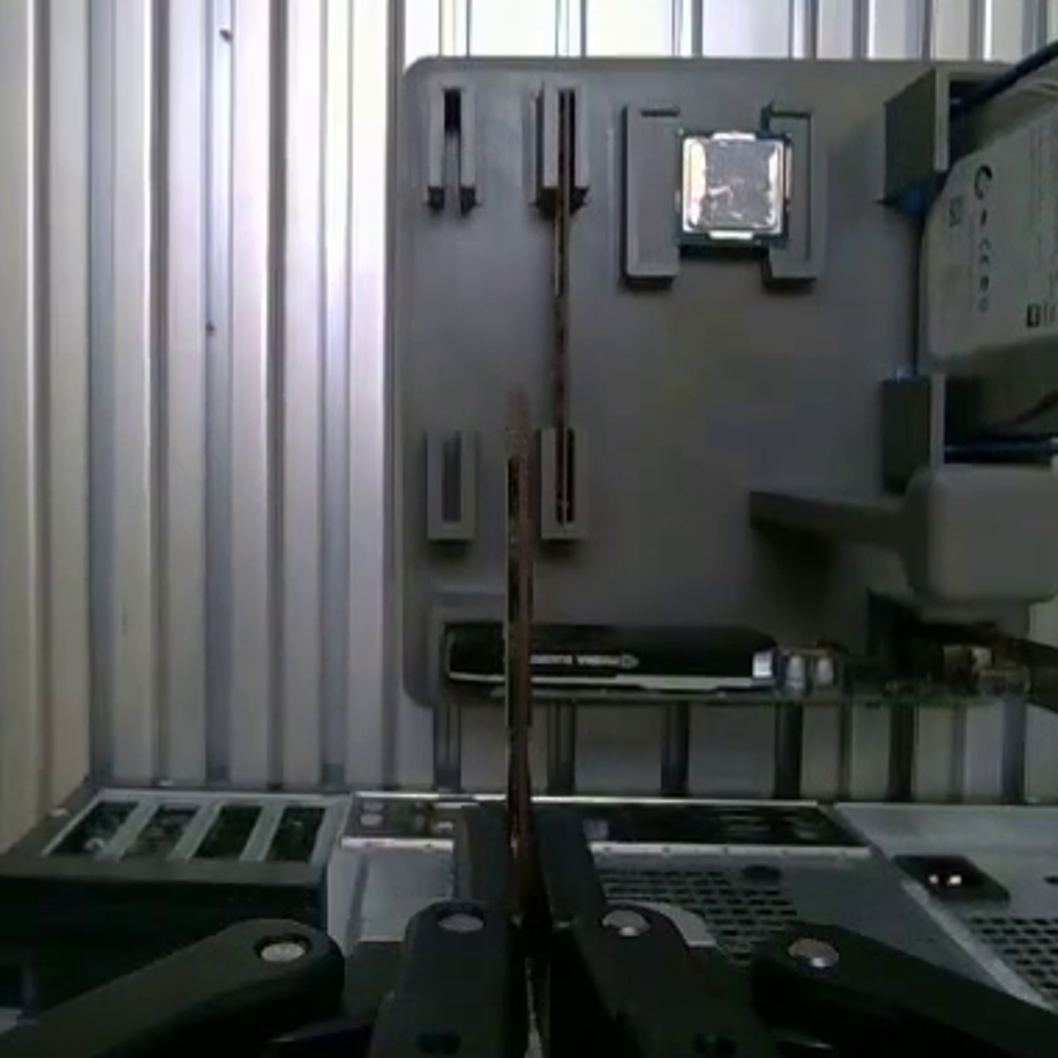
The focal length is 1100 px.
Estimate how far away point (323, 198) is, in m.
0.364
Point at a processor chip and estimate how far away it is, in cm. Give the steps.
Position in the image: (731, 170)
Opposite edges: (733, 131), (733, 242)
Span in pixels = 242 − 131 = 111 px
Real span ≈ 3.5 cm
Distance from the camera = focal length × real span ÷ span in pixels = 1100 × 3.5 ÷ 111 = 34.7 cm
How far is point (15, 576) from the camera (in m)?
0.369
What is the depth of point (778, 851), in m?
0.322
